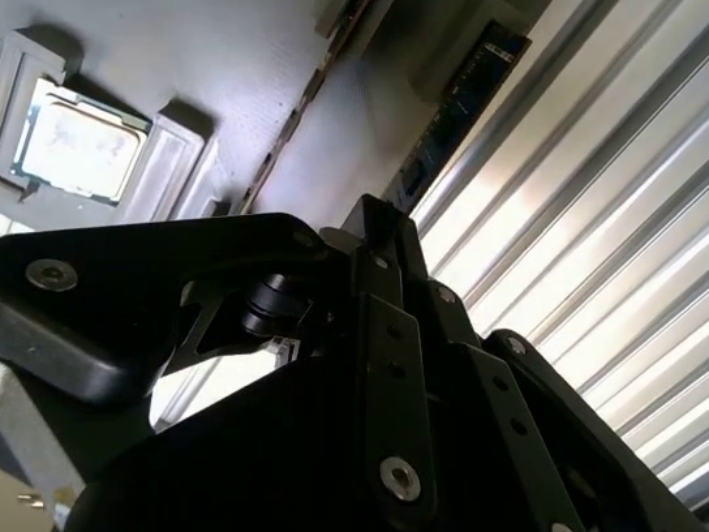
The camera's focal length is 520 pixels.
how far away is the ram at [330, 61] from the spot at [639, 292]
Give it in inches. No need to be exact.
=> 6 inches
Given the ram at [330, 61] and the spot at [639, 292], return the one farther from the camera.
=> the spot at [639, 292]
What's the z-distance of the spot at [316, 189] from the camera, in inches? No need to be exact.
=> 7 inches
